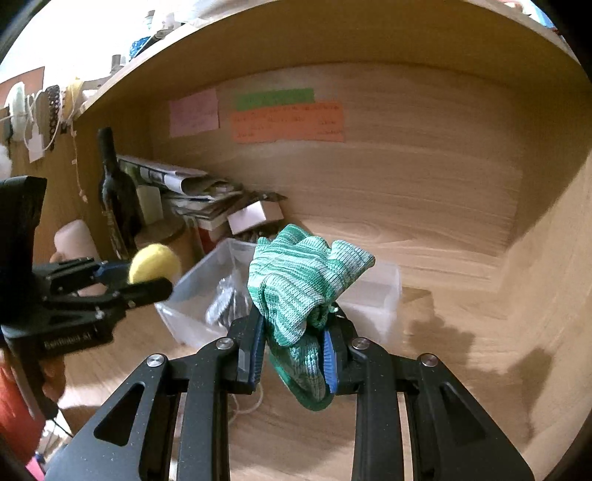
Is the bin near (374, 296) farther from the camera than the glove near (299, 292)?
Yes.
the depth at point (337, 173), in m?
0.350 m.
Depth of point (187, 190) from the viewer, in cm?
34.1 cm.
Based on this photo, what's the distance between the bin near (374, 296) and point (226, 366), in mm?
267 mm.
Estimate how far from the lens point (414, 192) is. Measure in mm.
314 mm.
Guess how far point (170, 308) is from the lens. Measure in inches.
8.7 in.
